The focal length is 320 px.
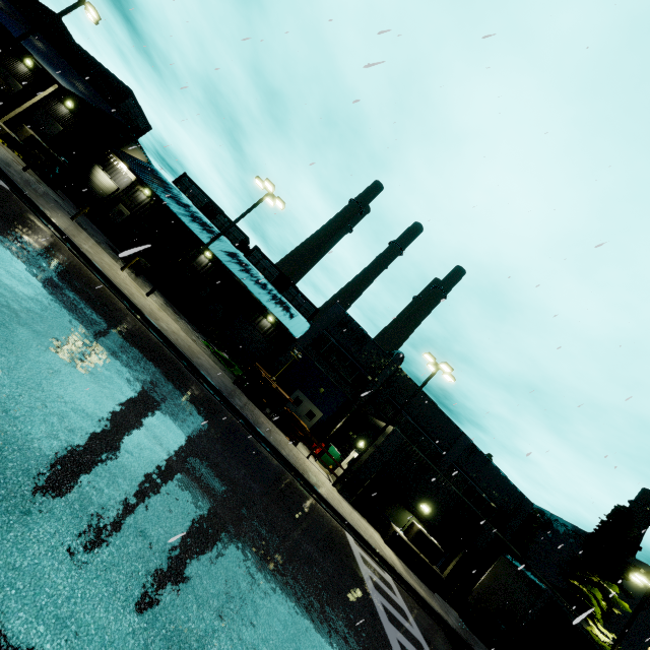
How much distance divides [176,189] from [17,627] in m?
38.9

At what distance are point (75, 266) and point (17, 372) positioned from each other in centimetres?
951

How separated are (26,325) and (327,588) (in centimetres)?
869

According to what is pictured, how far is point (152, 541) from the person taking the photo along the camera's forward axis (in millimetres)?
4410

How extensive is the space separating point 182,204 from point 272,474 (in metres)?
29.7

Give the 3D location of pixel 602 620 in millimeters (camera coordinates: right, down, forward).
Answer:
(19871, 21107, 23250)

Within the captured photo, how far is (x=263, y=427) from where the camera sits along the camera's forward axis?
52.6ft

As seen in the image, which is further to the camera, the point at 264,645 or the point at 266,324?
the point at 266,324

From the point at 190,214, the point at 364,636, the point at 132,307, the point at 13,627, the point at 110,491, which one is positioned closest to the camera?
the point at 13,627

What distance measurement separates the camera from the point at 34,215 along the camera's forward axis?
532 inches

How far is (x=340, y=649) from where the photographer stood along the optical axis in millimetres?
6113

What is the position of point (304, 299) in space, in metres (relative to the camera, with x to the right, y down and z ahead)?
(-2.48, -3.09, 38.75)

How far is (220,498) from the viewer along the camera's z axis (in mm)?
7039

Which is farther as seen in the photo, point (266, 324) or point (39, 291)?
point (266, 324)

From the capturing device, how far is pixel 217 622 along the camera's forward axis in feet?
13.8

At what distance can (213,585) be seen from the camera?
4699mm

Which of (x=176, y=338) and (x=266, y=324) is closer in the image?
(x=176, y=338)

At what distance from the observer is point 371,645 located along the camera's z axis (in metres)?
7.29

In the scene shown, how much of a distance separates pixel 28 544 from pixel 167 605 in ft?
5.54

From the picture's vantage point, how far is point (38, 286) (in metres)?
8.07

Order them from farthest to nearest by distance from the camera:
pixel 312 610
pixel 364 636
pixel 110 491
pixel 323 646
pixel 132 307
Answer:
pixel 132 307 > pixel 364 636 > pixel 312 610 > pixel 323 646 > pixel 110 491

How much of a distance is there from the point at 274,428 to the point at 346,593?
35.2 feet

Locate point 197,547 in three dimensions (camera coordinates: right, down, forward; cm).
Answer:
(-199, 348, 507)
